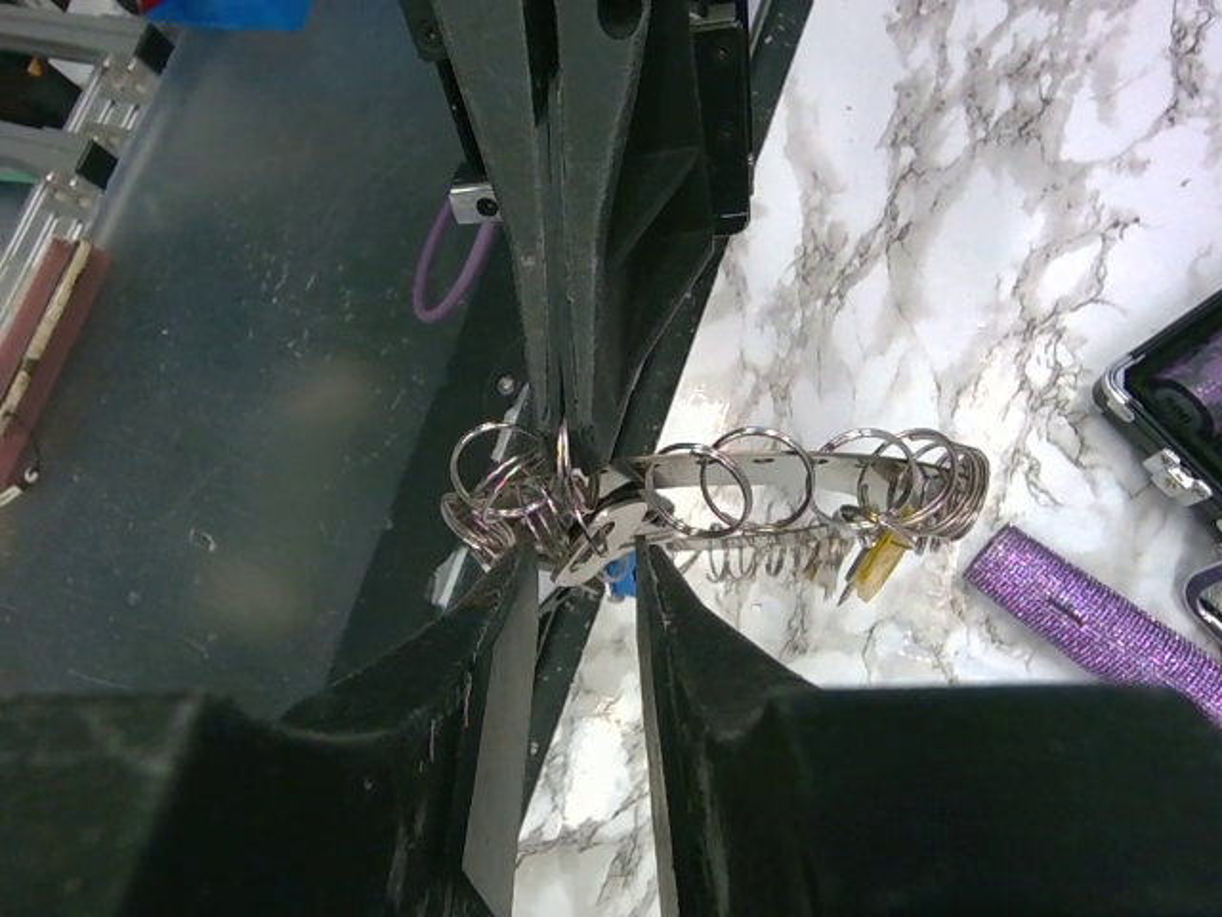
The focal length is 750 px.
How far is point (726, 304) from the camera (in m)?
0.466
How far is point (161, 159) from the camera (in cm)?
62.7
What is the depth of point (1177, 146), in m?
0.419
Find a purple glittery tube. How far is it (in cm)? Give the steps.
Pixel: (1058, 600)
Endpoints: (1081, 666), (1125, 599)
Span in pixels = √((1125 - 1081)² + (666 - 599)²) = 80 px
True span ≈ 3.7 cm
Depth = focal length × true span / span in pixels = 750 × 3.7 / 80 = 34.7 cm
